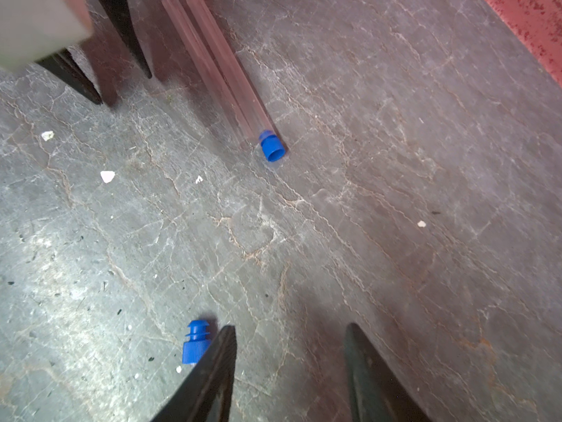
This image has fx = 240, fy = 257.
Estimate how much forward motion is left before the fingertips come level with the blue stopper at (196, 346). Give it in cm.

Roughly 2.4cm

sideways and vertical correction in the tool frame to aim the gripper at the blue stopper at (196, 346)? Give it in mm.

52mm left, 37mm down

